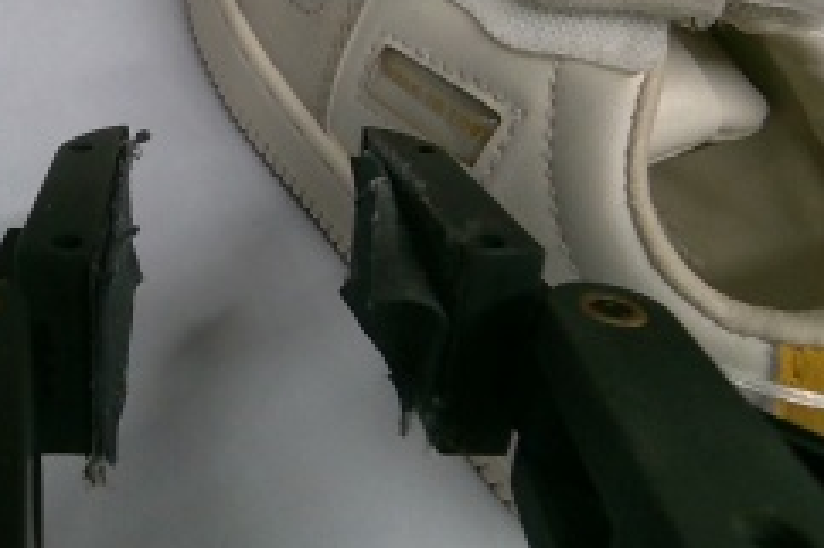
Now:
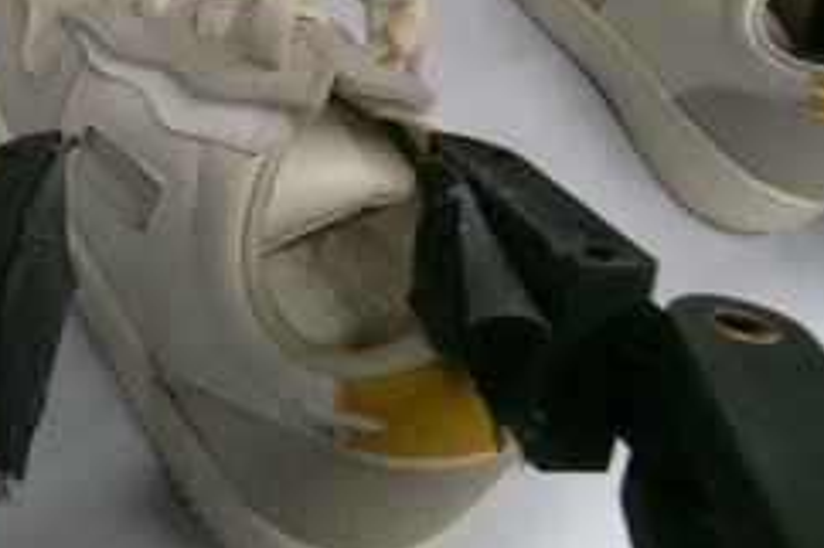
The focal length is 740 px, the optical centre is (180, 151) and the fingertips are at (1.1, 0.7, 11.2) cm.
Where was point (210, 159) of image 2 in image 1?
[567, 81]
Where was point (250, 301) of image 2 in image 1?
[644, 247]
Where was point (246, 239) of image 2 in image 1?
[631, 174]
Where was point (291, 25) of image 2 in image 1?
out of view
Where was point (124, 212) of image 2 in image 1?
[440, 144]
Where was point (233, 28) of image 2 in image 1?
out of view
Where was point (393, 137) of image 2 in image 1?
[736, 60]
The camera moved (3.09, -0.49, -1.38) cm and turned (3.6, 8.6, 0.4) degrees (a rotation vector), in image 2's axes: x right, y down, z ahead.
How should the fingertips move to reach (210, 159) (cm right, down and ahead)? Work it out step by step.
Match in image 1: (567, 81)
Lens distortion: small
Without the rotation = (567, 81) rotated by (-3.6, -8.6, -0.4) degrees = (433, 129)
Parallax in x = 433 - 210 = 223 px
Pixels from centre = 433 - 180 = 253 px
Depth = (focal length × move right - pixels from centre × move ahead) / parallax = (740 × 3.09 - 253 × (-1.38)) / 223 = (2286.6 - (-349.14)) / 223 = 2635.74 / 223 = 11.8 cm
Right of the camera = (x - centre x) × depth / focal length = (210 - 180) × 11.8 / 740 = 0.5 cm
Down from the camera = (y - centre y) × depth / focal length = (159 - 151) × 11.8 / 740 = 0.1 cm
Offset = (right, down, depth) - fingertips = (0.5, 0.1, 11.8) - (1.1, 0.7, 11.2) = (-0.6, -0.6, 0.6) cm
Between the fingers? maybe
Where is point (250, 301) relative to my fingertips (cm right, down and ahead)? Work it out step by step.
Match in image 1: (644, 247)
Lens distortion: small
Without the rotation = (644, 247) rotated by (-3.6, -8.6, -0.4) degrees = (506, 283)
Parallax in x = 506 - 250 = 256 px
Pixels from centre = 506 - 180 = 326 px
Depth = (focal length × move right - pixels from centre × move ahead) / parallax = (740 × 3.09 - 326 × (-1.38)) / 256 = (2286.6 - (-449.88)) / 256 = 2736.48 / 256 = 10.7 cm
Right of the camera = (x - centre x) × depth / focal length = (250 - 180) × 10.7 / 740 = 1.0 cm
Down from the camera = (y - centre y) × depth / focal length = (301 - 151) × 10.7 / 740 = 2.2 cm
Offset = (right, down, depth) - fingertips = (1.0, 2.2, 10.7) - (1.1, 0.7, 11.2) = (-0.1, 1.5, -0.5) cm
Between the fingers? maybe
